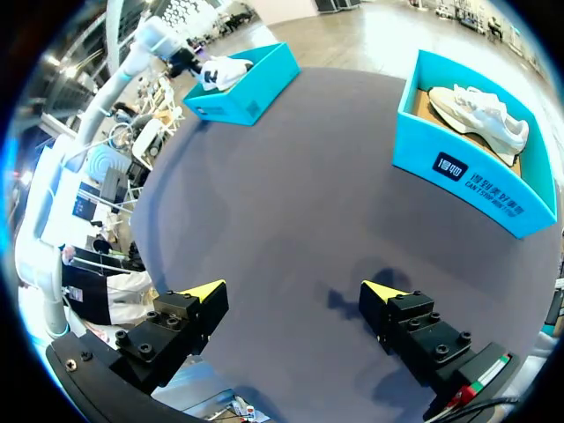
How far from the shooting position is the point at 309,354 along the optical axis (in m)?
0.277

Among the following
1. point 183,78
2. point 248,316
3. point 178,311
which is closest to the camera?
point 178,311

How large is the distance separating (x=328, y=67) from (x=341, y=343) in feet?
2.568

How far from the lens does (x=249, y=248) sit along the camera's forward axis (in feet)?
1.267

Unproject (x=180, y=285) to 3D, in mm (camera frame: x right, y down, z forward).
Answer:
(-333, 199, 440)

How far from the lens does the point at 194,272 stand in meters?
0.429

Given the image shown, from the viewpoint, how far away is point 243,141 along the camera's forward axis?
0.499 meters

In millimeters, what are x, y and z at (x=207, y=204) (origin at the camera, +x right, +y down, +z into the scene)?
(-243, -33, 477)

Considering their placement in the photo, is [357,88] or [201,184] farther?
[201,184]

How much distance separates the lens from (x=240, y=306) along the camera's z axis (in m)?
0.356

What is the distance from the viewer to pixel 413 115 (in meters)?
0.323

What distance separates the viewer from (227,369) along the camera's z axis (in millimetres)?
317

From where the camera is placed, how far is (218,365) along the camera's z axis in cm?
32.8

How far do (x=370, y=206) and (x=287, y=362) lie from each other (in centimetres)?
34.5

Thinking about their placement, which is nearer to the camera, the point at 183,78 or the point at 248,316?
the point at 248,316

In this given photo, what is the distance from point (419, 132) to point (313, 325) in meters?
0.363

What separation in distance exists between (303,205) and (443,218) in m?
0.279

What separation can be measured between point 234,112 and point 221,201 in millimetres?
268

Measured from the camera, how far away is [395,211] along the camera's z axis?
30.0cm

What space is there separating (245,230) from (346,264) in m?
0.229

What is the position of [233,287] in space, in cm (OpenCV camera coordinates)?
(-13.6, 15.8, 37.5)

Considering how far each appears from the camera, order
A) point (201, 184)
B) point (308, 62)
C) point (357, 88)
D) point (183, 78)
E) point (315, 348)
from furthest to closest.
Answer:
point (183, 78)
point (308, 62)
point (201, 184)
point (357, 88)
point (315, 348)

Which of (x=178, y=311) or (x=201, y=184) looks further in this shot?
(x=201, y=184)
